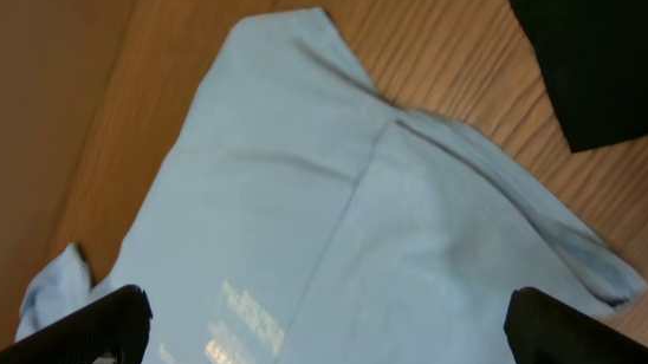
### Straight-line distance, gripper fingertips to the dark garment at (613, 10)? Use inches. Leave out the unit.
9.4

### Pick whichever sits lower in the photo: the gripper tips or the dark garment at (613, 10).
the gripper tips

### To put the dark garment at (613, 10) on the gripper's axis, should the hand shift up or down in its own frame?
up

